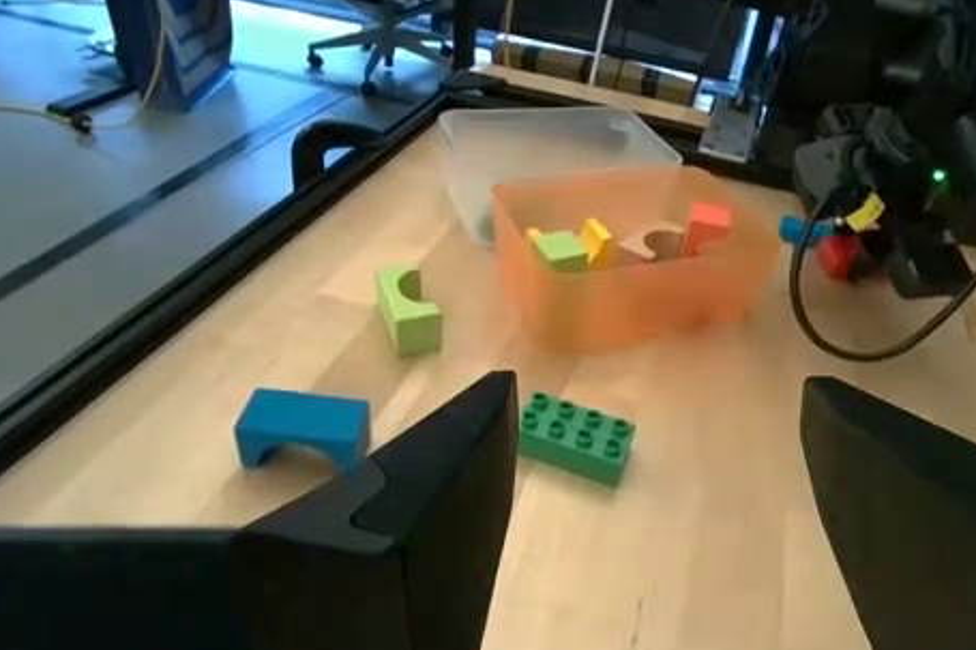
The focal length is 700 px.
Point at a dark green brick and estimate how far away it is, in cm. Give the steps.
Location: (575, 438)
Opposite edges: (564, 468), (584, 409)
Span in the image = √((584 - 564)² + (468 - 409)²) = 62 px
Real span ≈ 3.5 cm
Depth = focal length · real span / span in the image = 700 · 3.5 / 62 = 39.5 cm
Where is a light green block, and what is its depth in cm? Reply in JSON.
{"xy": [412, 318], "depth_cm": 43.5}
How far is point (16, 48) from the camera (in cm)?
298.5
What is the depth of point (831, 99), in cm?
66.0
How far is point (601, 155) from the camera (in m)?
0.680
